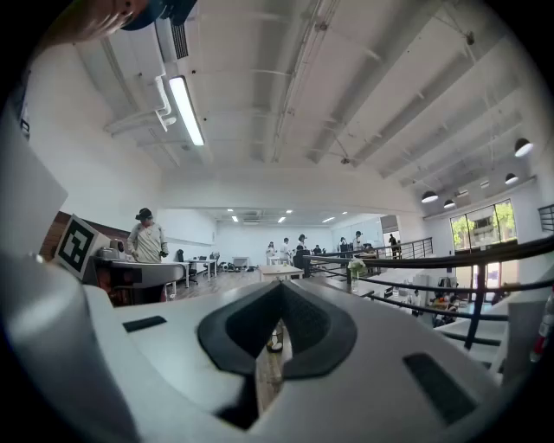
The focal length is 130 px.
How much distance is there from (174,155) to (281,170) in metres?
2.71

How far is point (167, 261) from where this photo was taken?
2.94 m

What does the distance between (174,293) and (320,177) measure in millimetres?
4914

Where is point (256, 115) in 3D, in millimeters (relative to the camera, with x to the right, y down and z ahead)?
(-457, -1872, 2002)

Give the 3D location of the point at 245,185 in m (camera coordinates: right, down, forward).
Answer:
(-0.862, -0.765, 2.990)

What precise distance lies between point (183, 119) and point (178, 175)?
5.982 ft

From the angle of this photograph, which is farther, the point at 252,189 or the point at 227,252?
the point at 227,252

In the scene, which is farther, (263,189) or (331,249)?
(331,249)

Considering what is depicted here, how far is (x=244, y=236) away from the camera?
5.81m

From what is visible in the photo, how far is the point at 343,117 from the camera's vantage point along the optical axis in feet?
6.97

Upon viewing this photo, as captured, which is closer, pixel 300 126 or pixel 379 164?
pixel 300 126

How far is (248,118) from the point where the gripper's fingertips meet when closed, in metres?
2.83

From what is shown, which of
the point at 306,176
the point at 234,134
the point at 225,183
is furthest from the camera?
the point at 306,176

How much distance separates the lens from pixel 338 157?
3.51 m

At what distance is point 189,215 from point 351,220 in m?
6.62

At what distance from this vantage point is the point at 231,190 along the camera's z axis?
2.89 meters

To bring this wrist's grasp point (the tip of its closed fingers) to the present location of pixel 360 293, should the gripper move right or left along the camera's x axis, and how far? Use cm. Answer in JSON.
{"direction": "right", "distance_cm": 74.4}

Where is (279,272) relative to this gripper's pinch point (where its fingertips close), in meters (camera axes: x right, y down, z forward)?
(-0.039, 0.988, 2.222)

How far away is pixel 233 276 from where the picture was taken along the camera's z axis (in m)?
5.17

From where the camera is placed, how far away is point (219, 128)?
2.17 m

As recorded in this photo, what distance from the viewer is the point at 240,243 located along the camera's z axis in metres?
5.69

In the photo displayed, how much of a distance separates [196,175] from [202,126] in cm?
121.0

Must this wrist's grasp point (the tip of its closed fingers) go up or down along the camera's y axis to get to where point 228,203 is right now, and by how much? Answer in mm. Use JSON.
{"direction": "up", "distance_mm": 367}

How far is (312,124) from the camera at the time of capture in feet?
7.75

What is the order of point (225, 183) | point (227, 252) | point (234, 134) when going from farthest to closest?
point (227, 252) → point (225, 183) → point (234, 134)

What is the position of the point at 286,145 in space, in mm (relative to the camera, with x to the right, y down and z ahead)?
(130, -1758, 2943)

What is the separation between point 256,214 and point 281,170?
9.048 ft
